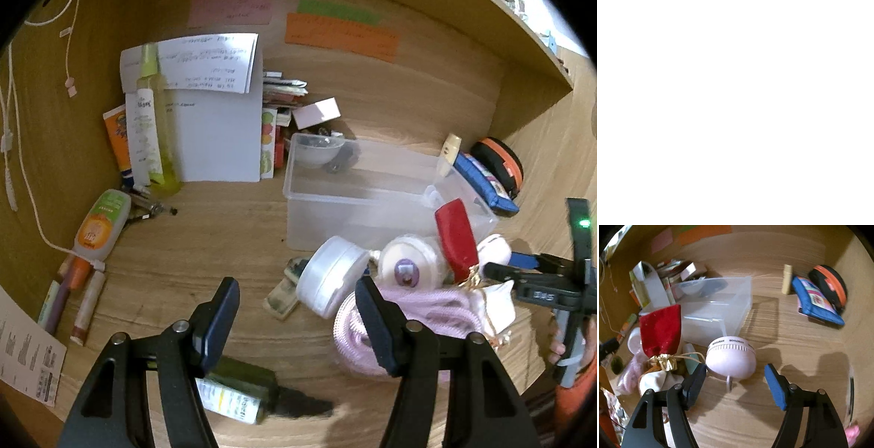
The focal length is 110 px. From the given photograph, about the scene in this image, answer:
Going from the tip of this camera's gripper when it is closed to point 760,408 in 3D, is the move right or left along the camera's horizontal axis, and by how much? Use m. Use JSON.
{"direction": "right", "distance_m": 0.033}

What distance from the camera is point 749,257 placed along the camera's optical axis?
271mm

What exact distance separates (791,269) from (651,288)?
496mm

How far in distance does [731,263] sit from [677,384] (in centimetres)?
37.7

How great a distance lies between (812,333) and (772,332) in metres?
0.094

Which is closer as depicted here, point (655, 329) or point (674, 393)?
point (674, 393)

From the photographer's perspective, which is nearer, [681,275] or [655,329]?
[655,329]

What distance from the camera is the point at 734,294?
258mm

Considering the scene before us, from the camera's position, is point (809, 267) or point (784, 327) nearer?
point (784, 327)

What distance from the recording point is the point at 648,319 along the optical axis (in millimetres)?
118

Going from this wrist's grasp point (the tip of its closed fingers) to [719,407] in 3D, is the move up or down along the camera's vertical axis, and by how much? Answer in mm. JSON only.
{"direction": "down", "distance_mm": 55}

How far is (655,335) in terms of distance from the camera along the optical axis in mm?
120

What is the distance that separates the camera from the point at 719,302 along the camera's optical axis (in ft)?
0.944

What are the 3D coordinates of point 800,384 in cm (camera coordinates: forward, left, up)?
(12.5, -9.7, -6.6)

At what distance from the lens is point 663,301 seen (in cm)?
32.3

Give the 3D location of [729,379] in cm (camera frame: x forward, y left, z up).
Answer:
(10.2, 0.6, -4.1)

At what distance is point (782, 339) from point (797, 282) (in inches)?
7.48

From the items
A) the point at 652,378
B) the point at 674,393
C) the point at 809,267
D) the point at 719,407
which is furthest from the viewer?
the point at 809,267

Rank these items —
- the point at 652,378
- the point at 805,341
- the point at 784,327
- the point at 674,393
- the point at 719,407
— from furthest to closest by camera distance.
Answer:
1. the point at 784,327
2. the point at 805,341
3. the point at 719,407
4. the point at 652,378
5. the point at 674,393

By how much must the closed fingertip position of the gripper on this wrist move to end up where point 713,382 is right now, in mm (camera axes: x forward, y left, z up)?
(16, 33, -27)

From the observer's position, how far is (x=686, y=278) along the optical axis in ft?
0.971

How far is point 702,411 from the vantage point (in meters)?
0.115

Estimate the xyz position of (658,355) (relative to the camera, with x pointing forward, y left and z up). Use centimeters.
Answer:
(11.7, 10.5, -2.1)

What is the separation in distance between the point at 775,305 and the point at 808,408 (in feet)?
0.806

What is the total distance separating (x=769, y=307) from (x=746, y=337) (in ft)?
0.397

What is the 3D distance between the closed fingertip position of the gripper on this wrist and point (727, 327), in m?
0.052

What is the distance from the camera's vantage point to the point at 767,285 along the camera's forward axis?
33.3 cm
